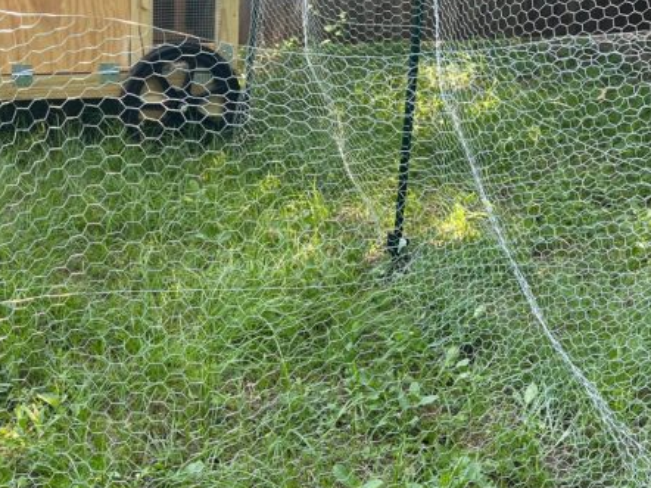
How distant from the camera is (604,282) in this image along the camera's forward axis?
3510 millimetres

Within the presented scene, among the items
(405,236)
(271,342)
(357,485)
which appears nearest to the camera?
(357,485)

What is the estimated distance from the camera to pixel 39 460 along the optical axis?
2500 millimetres

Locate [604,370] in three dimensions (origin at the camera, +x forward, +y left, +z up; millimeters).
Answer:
(2995, -720, -332)

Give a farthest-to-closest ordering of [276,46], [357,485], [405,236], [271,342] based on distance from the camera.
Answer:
1. [276,46]
2. [405,236]
3. [271,342]
4. [357,485]

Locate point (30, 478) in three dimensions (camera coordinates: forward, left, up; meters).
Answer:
(2.45, 0.67, -0.53)

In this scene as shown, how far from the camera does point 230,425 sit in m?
2.78

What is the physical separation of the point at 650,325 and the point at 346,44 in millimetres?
3668

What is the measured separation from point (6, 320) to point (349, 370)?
96 centimetres

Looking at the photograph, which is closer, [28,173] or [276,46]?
[28,173]

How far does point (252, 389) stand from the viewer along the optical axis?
2.94m

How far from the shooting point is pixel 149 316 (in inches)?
126

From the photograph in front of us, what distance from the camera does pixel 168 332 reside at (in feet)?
10.2

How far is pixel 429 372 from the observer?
305 cm

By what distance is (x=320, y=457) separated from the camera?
266 cm

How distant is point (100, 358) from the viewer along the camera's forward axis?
2.96m

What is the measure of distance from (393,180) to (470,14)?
2.58 m

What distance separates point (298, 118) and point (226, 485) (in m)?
2.48

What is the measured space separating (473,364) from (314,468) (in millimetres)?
663

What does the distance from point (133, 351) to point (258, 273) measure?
1.84ft

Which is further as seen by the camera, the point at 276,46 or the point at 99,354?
the point at 276,46

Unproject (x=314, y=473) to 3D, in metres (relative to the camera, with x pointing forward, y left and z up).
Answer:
(2.60, 0.03, -0.54)

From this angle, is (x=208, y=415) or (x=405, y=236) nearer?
(x=208, y=415)
